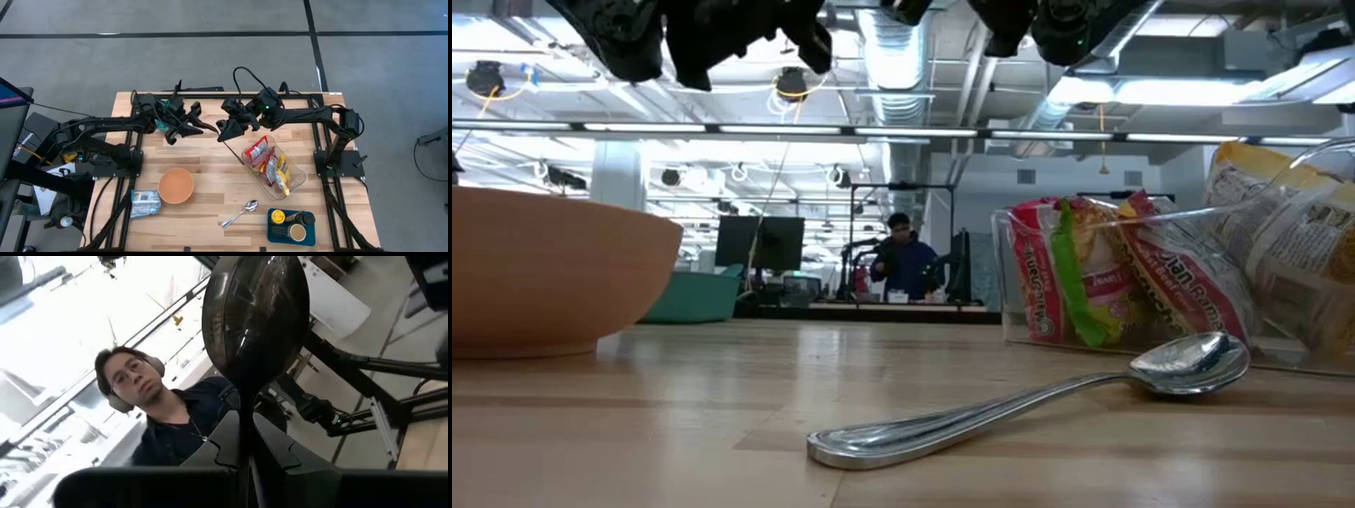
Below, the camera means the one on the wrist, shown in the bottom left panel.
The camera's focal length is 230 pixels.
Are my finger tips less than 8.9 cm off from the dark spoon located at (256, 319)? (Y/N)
Y

